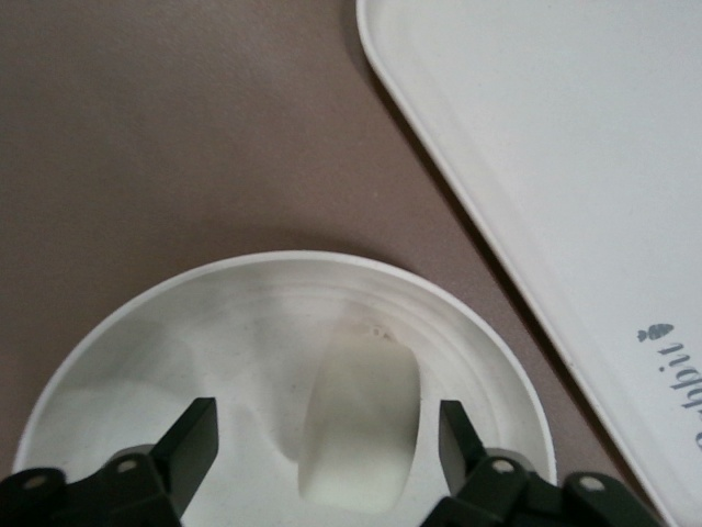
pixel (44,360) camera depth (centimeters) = 16.3
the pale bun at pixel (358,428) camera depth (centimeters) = 13.4
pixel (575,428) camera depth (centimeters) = 18.5
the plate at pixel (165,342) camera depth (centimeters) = 15.7
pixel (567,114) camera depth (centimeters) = 16.3
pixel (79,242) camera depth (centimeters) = 15.8
